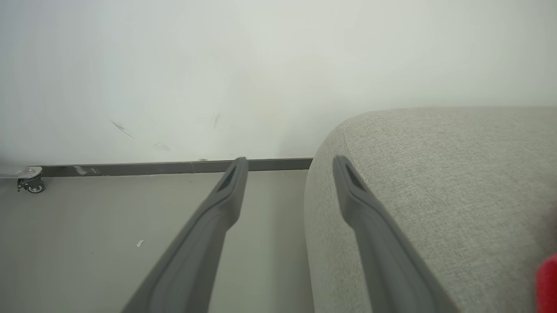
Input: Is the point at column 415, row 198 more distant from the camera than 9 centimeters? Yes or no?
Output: yes
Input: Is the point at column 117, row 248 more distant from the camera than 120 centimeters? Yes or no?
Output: no
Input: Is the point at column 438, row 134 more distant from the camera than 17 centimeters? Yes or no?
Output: yes
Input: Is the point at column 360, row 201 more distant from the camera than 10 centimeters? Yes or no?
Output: no
